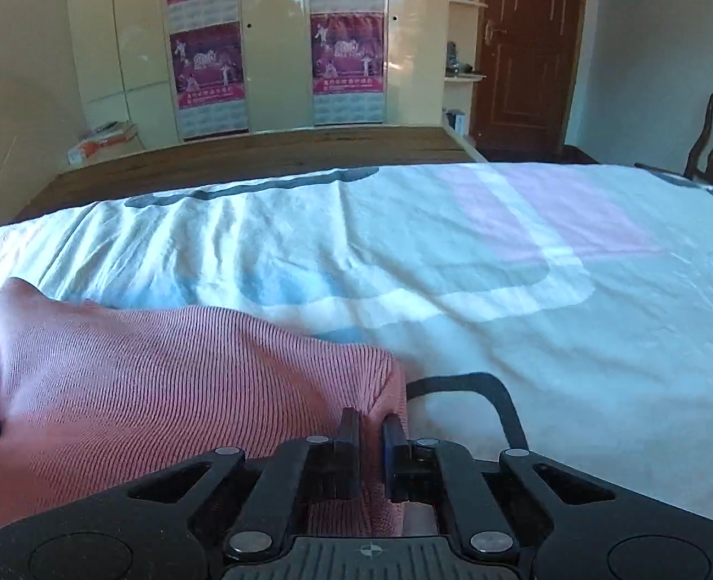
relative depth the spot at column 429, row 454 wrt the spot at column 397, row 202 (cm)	-22.4
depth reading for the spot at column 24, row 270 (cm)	27.4
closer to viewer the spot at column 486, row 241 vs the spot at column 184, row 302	spot at column 184, row 302
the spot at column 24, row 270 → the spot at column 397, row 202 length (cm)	33.0
